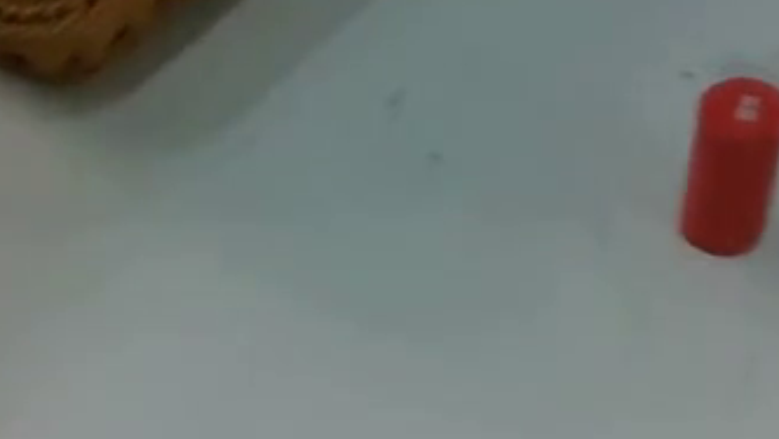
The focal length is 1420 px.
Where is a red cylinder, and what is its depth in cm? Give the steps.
Pixel: (740, 113)
Edge pixels: (691, 156), (775, 177)
Apparent size = √((775 − 691)² + (177 − 156)²) = 87 px
Actual size ≈ 2.7 cm
Depth = focal length × actual size / apparent size = 1420 × 2.7 / 87 = 44.1 cm
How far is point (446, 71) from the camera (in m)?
0.560
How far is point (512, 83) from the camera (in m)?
0.553
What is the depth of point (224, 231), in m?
0.513
